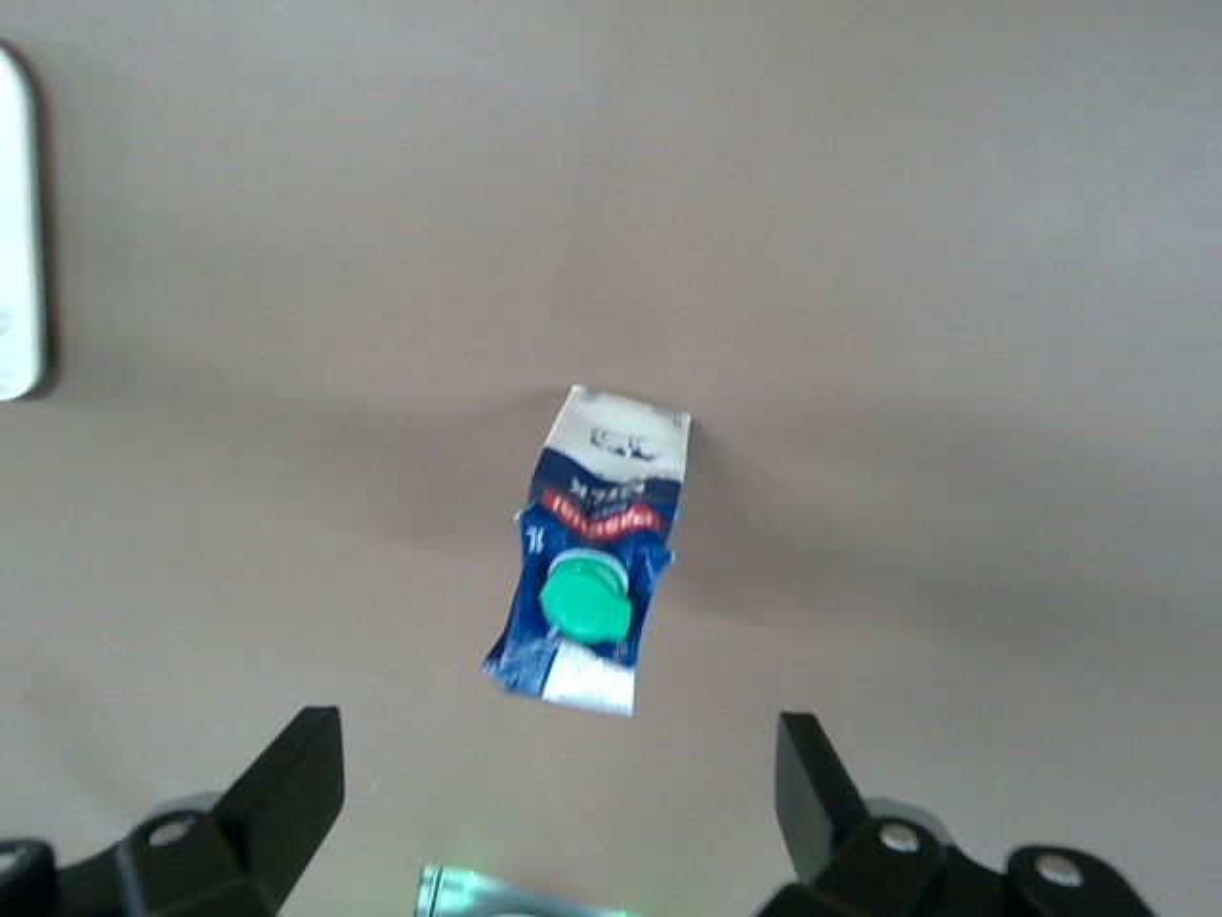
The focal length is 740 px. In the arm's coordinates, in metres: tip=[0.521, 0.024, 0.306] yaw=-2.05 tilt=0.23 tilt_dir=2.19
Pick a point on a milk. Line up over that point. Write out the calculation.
Milk: at (594, 574)
Going straight down, the gripper lands at: (640, 422)
Error right in the image ~ -0.007 m
Error up in the image ~ -0.015 m
Image right, in the arm's axes = (cos(yaw), sin(yaw)) = (cos(-2.05), sin(-2.05)) = (-0.461, -0.887)
Image up, in the arm's axes = (-sin(yaw), cos(yaw)) = (0.887, -0.461)
Move = error right * image right + error up * image up = -0.007 * (-0.461, -0.887) + (-0.015) * (0.887, -0.461) = (-0.010, 0.013) m
New position = tip + move = (0.521, 0.024) + (-0.010, 0.013) = (0.511, 0.037) m
Length of the move = sqrt((-0.010)**2 + 0.013**2) = 0.016 m
Already lined up (within 0.02 m)? 0.016 < 0.02, so yes
